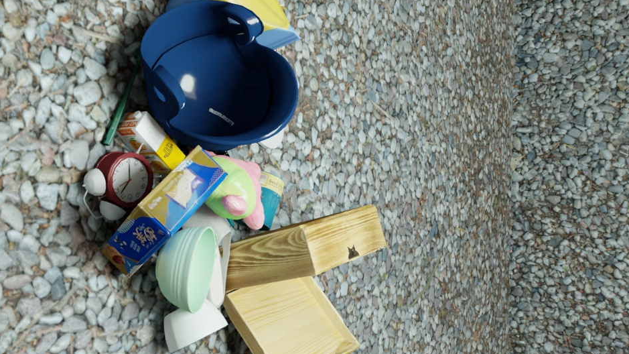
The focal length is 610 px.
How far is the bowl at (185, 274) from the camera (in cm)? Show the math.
Edges: (203, 226), (187, 312)
True size across the view ~ 14.8 cm
Size in the image = sqrt((203 - 187)**2 + (312 - 226)**2) = 87 px
Depth = focal length * true size / size in the image = 610 * 14.8 / 87 = 103.8 cm
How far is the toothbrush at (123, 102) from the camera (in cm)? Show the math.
Edges: (140, 52), (105, 145)
True size across the view ~ 16.9 cm
Size in the image = sqrt((140 - 105)**2 + (145 - 52)**2) = 99 px
Depth = focal length * true size / size in the image = 610 * 16.9 / 99 = 104.1 cm
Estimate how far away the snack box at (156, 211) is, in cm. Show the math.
Edges: (112, 263), (213, 161)
True size across the view ~ 23.0 cm
Size in the image = sqrt((213 - 112)**2 + (263 - 161)**2) = 144 px
Depth = focal length * true size / size in the image = 610 * 23.0 / 144 = 97.4 cm
